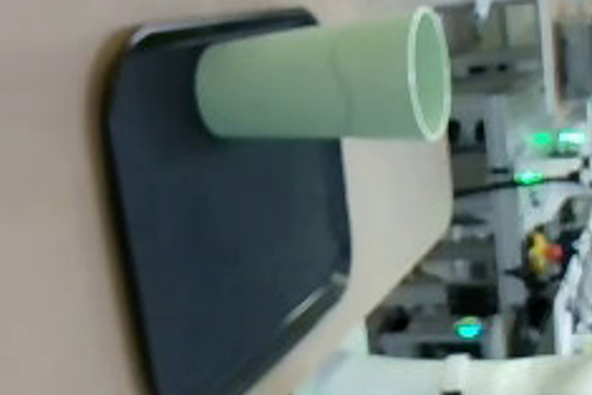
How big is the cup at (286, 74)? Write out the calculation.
Physical size: about 17.5 cm
Edge pixels: (197, 74), (449, 74)
Apparent size = 449 - 197 = 252 px
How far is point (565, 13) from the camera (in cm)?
243.0
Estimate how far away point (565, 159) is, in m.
2.65
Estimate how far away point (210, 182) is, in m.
0.64
